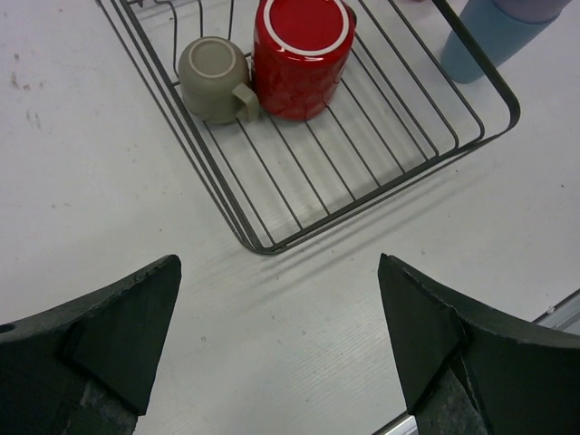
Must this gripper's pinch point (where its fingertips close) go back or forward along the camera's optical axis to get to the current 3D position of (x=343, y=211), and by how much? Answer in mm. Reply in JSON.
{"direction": "forward", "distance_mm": 176}

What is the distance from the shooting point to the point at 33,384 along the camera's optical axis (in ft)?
0.229

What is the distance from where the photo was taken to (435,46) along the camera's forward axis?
424mm

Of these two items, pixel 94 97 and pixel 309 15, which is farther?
pixel 94 97

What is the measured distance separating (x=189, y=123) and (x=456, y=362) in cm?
33.8

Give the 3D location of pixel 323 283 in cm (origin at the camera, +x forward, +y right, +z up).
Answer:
(34.2, 2.7, -6.1)

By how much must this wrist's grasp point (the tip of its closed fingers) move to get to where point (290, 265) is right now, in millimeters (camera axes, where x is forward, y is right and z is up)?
(194, 3, -20)

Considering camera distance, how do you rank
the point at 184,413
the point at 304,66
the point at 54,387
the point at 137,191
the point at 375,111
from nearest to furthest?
the point at 54,387 → the point at 304,66 → the point at 184,413 → the point at 137,191 → the point at 375,111

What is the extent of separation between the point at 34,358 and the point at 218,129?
0.321 metres

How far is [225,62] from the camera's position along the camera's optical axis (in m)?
0.300

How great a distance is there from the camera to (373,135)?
1.262 ft

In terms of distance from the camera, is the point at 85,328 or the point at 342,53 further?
the point at 342,53

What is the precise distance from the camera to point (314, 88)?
12.22 inches

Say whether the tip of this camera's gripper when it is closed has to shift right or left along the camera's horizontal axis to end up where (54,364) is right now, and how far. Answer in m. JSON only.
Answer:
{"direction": "left", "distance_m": 0.044}

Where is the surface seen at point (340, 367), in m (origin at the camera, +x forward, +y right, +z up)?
(0.325, 0.041, -0.136)

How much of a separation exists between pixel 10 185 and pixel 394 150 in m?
0.384

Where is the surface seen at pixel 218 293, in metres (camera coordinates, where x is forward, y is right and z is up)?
(0.329, -0.072, -0.068)

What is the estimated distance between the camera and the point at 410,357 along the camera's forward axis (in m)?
0.102

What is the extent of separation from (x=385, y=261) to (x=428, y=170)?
275 mm

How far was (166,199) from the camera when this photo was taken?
344 mm

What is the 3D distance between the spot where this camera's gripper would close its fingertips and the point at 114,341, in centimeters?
6.6

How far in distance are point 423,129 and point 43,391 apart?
1.314ft

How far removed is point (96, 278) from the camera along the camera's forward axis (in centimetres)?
32.0

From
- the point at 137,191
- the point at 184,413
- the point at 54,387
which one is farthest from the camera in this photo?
the point at 137,191

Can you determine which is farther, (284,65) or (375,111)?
(375,111)

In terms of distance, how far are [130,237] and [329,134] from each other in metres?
0.226

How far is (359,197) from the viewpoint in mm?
366
